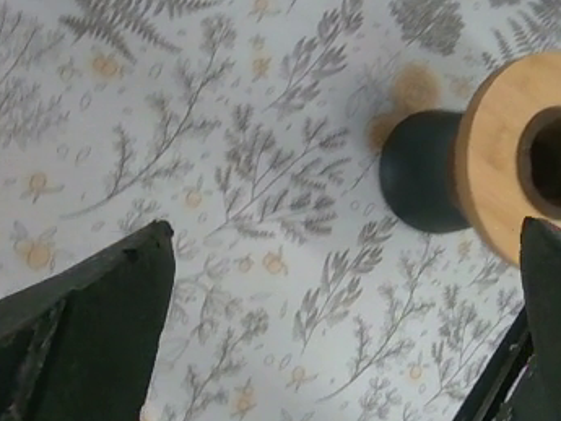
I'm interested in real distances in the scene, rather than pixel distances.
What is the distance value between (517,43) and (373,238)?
0.20 meters

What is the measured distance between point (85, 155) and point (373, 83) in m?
0.20

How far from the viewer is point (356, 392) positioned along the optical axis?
0.45m

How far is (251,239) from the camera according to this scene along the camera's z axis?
42.2cm

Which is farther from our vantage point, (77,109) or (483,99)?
(77,109)

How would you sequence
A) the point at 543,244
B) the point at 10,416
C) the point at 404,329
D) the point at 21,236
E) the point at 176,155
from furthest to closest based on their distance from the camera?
1. the point at 404,329
2. the point at 176,155
3. the point at 21,236
4. the point at 543,244
5. the point at 10,416

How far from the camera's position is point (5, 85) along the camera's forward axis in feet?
1.23

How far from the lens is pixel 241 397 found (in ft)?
1.39

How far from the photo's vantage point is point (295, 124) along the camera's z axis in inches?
16.88

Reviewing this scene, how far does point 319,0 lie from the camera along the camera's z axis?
0.43 meters

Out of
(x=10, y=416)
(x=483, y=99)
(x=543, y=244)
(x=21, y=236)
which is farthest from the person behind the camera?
(x=21, y=236)

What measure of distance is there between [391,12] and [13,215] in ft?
0.92

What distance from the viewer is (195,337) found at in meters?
0.41

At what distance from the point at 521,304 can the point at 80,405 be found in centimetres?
44.4

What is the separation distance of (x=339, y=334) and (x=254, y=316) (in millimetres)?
62

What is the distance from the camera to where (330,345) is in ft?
1.45

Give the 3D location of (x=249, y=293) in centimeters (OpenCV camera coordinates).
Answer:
(-1.9, 5.3, 42.3)

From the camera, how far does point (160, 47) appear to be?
0.40 metres

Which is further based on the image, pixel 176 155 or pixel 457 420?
pixel 457 420

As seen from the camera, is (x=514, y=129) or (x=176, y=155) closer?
(x=514, y=129)

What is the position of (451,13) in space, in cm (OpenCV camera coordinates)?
(13.0, -15.0, 46.4)

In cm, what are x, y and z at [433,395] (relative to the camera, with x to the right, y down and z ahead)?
(11.2, 13.5, 46.7)

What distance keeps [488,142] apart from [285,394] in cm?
22.1
